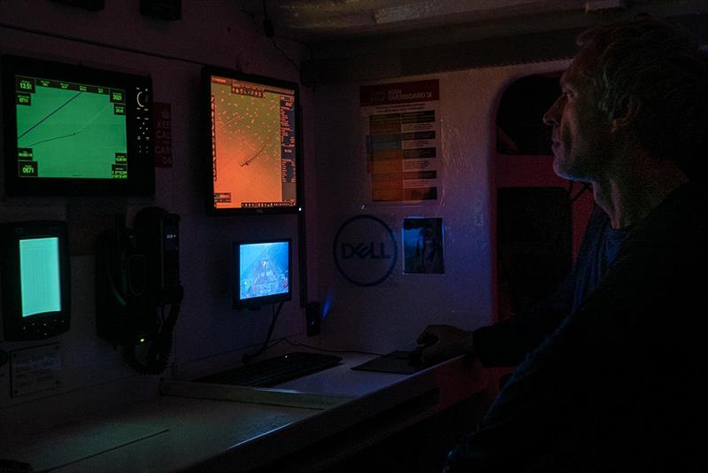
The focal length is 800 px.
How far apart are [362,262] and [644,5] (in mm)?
1364

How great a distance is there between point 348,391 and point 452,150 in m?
1.05

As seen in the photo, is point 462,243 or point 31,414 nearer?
point 31,414

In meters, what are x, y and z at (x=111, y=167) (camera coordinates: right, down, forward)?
(-0.69, -0.20, 2.27)

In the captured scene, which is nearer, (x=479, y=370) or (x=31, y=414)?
(x=31, y=414)

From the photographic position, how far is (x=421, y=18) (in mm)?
2738

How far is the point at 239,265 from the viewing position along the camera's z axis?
107 inches

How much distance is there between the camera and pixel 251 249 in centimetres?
278

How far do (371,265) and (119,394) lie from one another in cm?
116

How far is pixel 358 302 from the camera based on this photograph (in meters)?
3.16

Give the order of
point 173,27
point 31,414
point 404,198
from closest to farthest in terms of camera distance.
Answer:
point 31,414
point 173,27
point 404,198

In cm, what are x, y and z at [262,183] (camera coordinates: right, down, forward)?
(-32, -19, 280)

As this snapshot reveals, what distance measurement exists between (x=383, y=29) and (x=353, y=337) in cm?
119

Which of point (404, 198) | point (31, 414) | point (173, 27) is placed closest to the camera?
point (31, 414)

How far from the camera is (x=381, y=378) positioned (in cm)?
251

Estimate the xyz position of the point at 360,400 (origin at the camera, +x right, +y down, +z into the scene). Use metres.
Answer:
(0.02, 0.44, 2.14)

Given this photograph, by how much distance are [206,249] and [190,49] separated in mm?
657

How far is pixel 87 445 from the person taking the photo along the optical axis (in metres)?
1.87

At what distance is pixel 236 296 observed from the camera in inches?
106

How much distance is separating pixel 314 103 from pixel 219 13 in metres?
0.61

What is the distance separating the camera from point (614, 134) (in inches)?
63.8

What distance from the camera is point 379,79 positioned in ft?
10.0

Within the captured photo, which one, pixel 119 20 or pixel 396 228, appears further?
pixel 396 228
